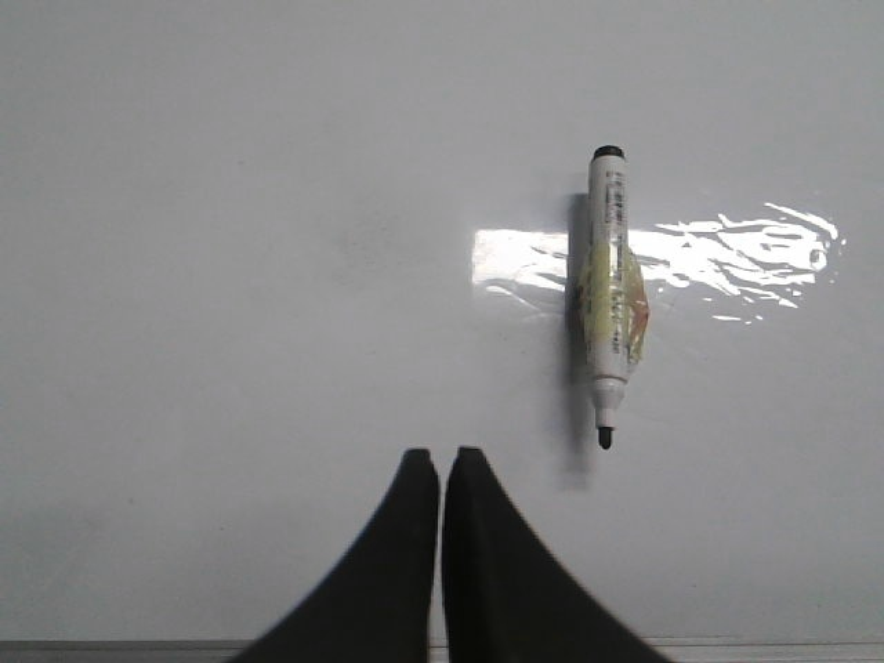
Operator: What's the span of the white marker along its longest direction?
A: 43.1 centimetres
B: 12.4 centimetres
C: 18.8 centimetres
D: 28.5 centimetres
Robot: B
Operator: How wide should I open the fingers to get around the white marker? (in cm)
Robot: 1.4 centimetres.
